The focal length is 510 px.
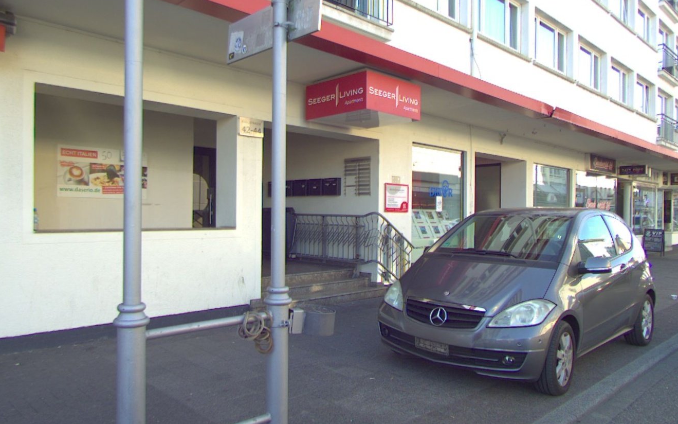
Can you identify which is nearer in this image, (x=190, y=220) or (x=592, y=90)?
(x=190, y=220)

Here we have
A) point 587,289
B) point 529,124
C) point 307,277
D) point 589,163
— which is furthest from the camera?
point 589,163

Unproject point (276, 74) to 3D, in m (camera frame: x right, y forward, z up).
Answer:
(-0.35, 2.80, 0.73)

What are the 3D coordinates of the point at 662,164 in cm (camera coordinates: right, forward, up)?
(1292, 2141, 183)

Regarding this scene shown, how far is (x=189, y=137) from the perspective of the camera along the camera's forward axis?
34.0 feet

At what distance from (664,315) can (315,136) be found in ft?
21.3

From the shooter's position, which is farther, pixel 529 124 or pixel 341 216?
pixel 529 124

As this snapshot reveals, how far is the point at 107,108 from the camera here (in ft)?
24.9

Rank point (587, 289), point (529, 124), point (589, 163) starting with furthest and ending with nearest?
point (589, 163), point (529, 124), point (587, 289)

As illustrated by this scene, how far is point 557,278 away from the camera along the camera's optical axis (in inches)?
180

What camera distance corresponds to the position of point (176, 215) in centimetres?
1466

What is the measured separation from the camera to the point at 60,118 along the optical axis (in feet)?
23.3

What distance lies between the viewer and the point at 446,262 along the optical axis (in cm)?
517

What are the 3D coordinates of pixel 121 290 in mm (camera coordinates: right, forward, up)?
(-2527, 5765, -877)

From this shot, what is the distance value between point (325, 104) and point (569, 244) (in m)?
3.81

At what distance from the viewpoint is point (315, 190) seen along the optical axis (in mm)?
10097

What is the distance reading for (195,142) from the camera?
34.3 ft

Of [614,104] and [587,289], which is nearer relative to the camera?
[587,289]

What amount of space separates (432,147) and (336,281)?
471 centimetres

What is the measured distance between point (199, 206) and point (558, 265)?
6059 mm

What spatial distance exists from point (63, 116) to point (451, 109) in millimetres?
6837

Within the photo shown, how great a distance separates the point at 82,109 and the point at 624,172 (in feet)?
59.2

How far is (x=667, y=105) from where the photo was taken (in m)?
23.8
